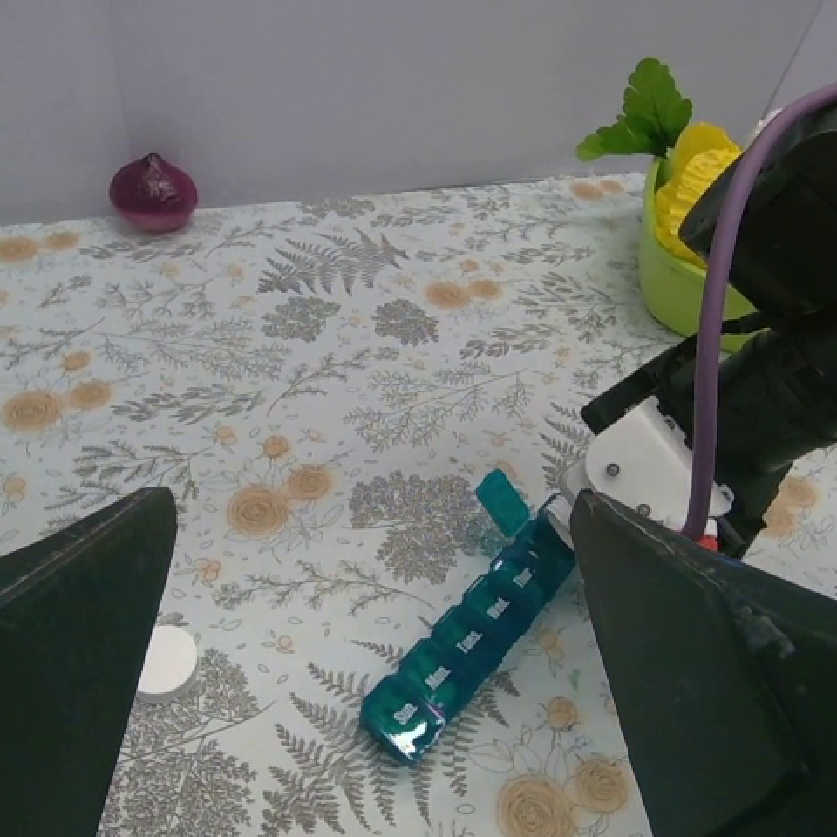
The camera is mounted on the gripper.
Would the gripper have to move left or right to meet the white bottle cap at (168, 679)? left
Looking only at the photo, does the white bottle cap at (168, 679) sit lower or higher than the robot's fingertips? lower
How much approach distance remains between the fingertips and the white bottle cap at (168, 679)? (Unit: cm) approx. 4.4 cm
